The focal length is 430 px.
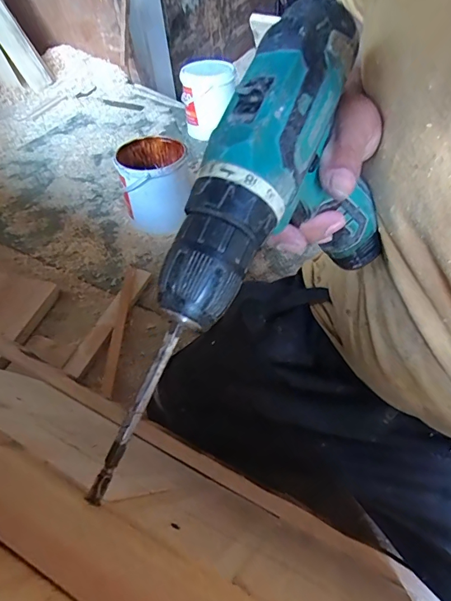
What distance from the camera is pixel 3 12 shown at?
1646mm

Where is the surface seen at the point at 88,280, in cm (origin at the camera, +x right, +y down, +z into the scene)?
(-33.0, -4.8, 102.2)

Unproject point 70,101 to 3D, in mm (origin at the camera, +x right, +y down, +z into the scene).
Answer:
(-629, -808, 1725)

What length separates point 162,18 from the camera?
1851mm

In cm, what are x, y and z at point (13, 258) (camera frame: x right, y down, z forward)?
(-54.7, -10.9, 109.9)

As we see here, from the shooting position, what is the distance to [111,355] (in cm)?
86.0

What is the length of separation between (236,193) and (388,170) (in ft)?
0.420

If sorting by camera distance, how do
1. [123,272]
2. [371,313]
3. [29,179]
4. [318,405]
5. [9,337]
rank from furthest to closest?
[29,179]
[123,272]
[9,337]
[318,405]
[371,313]

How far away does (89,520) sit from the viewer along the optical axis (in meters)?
0.168

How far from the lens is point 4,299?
3.157 ft

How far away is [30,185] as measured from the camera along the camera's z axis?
4.493 ft

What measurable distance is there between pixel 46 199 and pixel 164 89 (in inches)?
38.84

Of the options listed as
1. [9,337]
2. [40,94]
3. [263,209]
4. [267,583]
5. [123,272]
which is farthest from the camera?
[40,94]

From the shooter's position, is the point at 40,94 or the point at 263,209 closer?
the point at 263,209

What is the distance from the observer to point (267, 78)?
20.2 cm

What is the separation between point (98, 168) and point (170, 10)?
100.8 centimetres

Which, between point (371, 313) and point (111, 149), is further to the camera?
point (111, 149)

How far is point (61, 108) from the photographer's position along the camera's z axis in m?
1.698

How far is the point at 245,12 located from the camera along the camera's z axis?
2.386 m

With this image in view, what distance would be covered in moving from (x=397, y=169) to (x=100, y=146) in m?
1.413

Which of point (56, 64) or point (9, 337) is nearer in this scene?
point (9, 337)

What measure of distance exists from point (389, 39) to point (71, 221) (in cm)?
110.2

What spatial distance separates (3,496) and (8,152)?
161.2 centimetres
